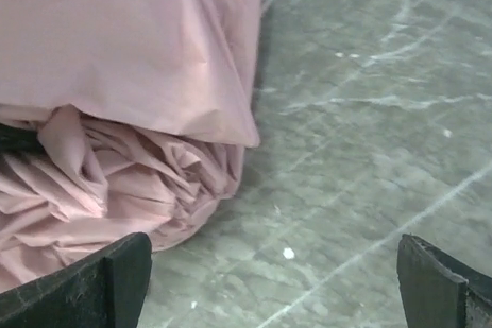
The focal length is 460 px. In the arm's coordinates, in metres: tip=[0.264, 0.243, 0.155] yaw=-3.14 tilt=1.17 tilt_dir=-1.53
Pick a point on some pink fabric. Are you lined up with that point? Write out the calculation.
Pink fabric: pixel (81, 31)
Spot straight below the gripper: (306, 286)
Error right in the image ≈ -0.094 m
Error up in the image ≈ 0.105 m
Image right, in the arm's axes = (cos(yaw), sin(yaw)) = (cos(-3.14), sin(-3.14)) = (-1.000, -0.002)
Image up, in the arm's axes = (-sin(yaw), cos(yaw)) = (0.002, -1.000)
Move = error right × image right + error up × image up = -0.094 × (-1.000, -0.002) + 0.105 × (0.002, -1.000) = (0.094, -0.105) m
Target = tip + move = (0.264, 0.243) + (0.094, -0.105) = (0.358, 0.138) m
Distance to move = √(0.094² + (-0.105)²) = 0.141 m
Lined up (within 0.02 m)? 0.141 ≥ 0.02, so no
